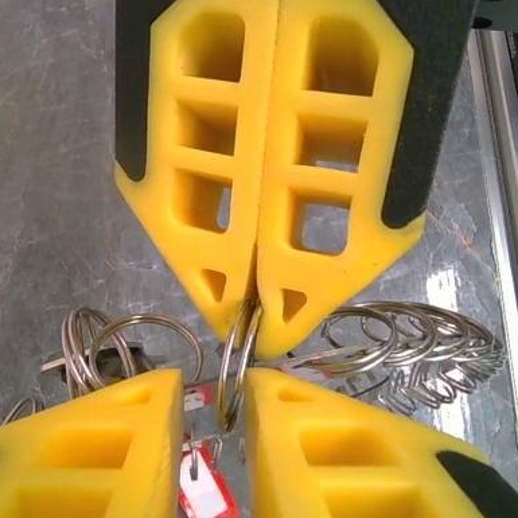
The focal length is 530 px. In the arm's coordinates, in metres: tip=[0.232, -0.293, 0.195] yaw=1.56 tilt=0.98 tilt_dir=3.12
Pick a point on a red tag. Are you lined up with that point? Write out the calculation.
Red tag: at (205, 497)
Going straight down, the gripper lands at: (218, 462)
Gap right in the image ≈ -0.007 m
Gap up in the image ≈ -0.015 m
Image right, in the arm's axes = (cos(yaw), sin(yaw)) = (cos(1.56), sin(1.56)) = (0.011, 1.000)
Image up, in the arm's axes = (-sin(yaw), cos(yaw)) = (-1.000, 0.011)
Move = gap right * image right + gap up * image up = -0.007 * (0.011, 1.000) + (-0.015) * (-1.000, 0.011) = (0.015, -0.007) m
Target = tip + move = (0.232, -0.293) + (0.015, -0.007) = (0.247, -0.300) m
Length of the move = sqrt(0.015^2 + (-0.007)^2) = 0.017 m
Lined up (within 0.02 m)? 0.017 < 0.02, so yes
